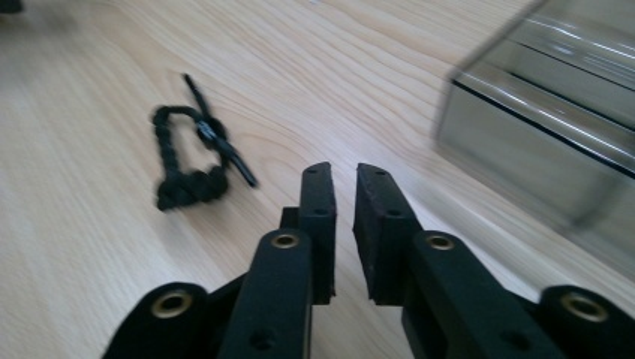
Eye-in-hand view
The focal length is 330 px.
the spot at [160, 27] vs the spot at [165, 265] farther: the spot at [160, 27]
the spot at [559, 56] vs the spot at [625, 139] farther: the spot at [559, 56]
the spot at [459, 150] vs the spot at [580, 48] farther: the spot at [580, 48]
